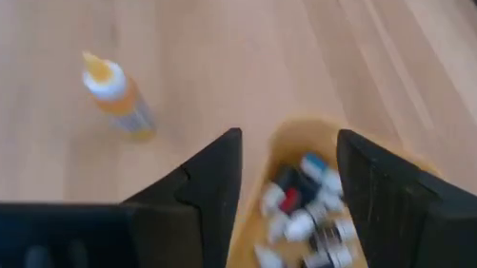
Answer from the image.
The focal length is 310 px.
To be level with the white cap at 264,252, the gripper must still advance 10 centimeters.
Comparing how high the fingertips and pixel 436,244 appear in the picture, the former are higher.
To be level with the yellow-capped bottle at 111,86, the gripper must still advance 12 centimeters.
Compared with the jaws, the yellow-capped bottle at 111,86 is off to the left.
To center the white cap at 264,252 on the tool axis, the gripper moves 1 centimeter left and 15 centimeters down.
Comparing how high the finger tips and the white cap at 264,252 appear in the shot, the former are higher.
